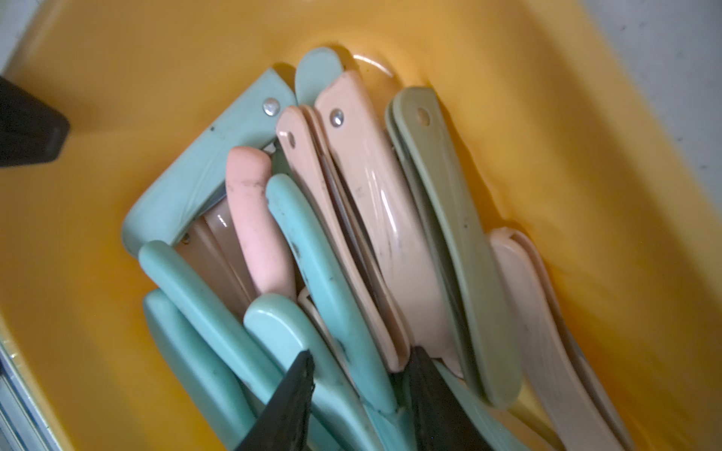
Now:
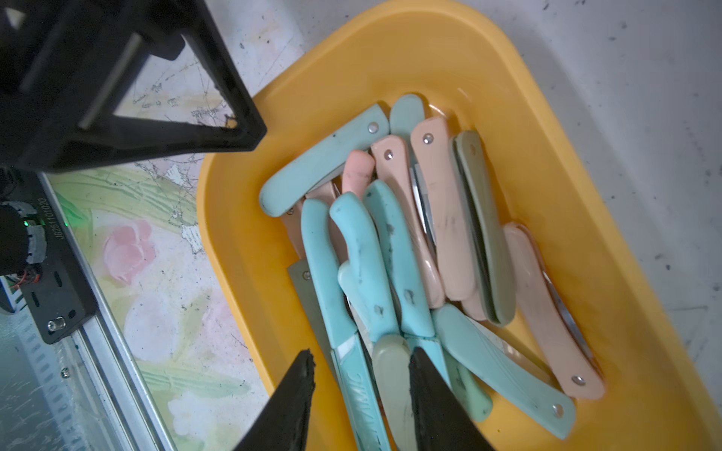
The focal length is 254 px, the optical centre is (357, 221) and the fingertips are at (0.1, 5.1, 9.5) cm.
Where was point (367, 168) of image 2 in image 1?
[255, 172]
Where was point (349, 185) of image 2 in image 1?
[233, 201]
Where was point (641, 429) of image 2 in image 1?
out of view
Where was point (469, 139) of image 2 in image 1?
[415, 100]
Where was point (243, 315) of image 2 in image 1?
[66, 433]
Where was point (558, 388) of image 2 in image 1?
out of view
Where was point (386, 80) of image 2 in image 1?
[286, 30]
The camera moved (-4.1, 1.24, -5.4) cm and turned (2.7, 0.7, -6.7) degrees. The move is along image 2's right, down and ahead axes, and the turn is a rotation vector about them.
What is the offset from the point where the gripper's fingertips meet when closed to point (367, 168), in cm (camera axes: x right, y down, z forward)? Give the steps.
Same point in image 1: (255, 172)
Lens distortion: small
Without the rotation = (255, 172) rotated by (-2.7, -0.7, 6.7) degrees = (258, 172)
Parallax in x = 258 - 367 = -109 px
Pixels from centre = 258 - 357 = -99 px
Depth = (focal length * move right - pixels from centre * move ahead) / parallax = (254 * (-4.1) - (-99) * (-5.4)) / (-109) = (-1041.4 - 534.6) / (-109) = -1576 / (-109) = 14.5 cm
Right of the camera ~ 0.6 cm
Down from the camera ~ -2.8 cm
Offset = (right, down, depth) - fingertips = (0.6, -2.8, 14.5) - (0.1, 5.1, 9.5) = (0.5, -7.9, 5.0) cm
Would the fingertips close on that exact spot? no
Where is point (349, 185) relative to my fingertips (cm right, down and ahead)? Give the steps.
Same point in image 1: (233, 201)
Lens distortion: small
Without the rotation = (233, 201) rotated by (-2.7, -0.7, 6.7) degrees = (232, 198)
Parallax in x = 232 - 349 = -117 px
Pixels from centre = 232 - 357 = -125 px
Depth = (focal length * move right - pixels from centre * move ahead) / parallax = (254 * (-4.1) - (-125) * (-5.4)) / (-117) = (-1041.4 - 675) / (-117) = -1716.4 / (-117) = 14.7 cm
Right of the camera = (x - centre x) * depth / focal length = (349 - 357) * 14.7 / 254 = -0.5 cm
Down from the camera = (y - centre y) * depth / focal length = (185 - 221) * 14.7 / 254 = -2.1 cm
Offset = (right, down, depth) - fingertips = (-0.5, -2.1, 14.7) - (0.1, 5.1, 9.5) = (-0.6, -7.2, 5.2) cm
Would the fingertips close on that exact spot? no
